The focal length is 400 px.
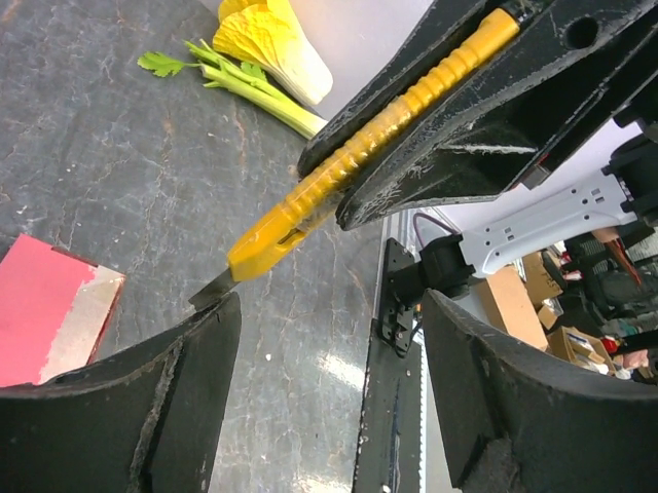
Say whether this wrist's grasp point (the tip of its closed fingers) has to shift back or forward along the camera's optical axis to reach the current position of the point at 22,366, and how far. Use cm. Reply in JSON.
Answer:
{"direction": "forward", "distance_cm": 11.7}

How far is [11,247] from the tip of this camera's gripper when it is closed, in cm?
27.5

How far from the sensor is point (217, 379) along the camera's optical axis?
11.7 centimetres

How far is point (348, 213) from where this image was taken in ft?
0.37

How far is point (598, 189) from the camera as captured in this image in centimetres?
45.4

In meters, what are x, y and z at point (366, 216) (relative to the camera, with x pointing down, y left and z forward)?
(-0.009, -0.009, 0.120)

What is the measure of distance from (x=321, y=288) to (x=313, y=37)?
0.42 meters

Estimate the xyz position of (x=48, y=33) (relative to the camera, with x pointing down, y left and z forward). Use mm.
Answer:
(-221, 295, 411)

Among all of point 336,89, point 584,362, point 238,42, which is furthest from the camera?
point 584,362

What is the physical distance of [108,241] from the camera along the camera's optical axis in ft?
1.21

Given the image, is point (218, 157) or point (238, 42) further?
point (238, 42)

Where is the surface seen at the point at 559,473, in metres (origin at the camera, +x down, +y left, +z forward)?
(0.036, -0.035, 0.062)

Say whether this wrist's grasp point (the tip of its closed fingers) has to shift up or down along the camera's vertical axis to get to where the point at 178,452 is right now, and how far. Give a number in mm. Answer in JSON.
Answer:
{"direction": "down", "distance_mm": 26}

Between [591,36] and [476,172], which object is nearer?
[591,36]

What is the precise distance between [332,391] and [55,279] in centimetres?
31.5

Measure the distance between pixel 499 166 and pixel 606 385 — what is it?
4.30 inches

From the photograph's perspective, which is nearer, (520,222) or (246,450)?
(246,450)

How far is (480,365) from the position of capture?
0.288 ft

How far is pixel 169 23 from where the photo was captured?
54.7 cm

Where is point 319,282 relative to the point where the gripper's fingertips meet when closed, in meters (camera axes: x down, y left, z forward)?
(0.029, 0.020, 0.397)

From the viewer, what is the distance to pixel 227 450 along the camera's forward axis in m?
0.37

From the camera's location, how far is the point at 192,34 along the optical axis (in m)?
0.57

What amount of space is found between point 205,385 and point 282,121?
58.4 centimetres

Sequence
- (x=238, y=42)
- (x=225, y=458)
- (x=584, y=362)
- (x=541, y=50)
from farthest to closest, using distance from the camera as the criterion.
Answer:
(x=584, y=362) → (x=238, y=42) → (x=225, y=458) → (x=541, y=50)

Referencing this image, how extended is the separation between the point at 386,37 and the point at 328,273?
15.85 inches

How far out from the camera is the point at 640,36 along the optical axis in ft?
0.38

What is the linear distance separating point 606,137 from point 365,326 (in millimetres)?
500
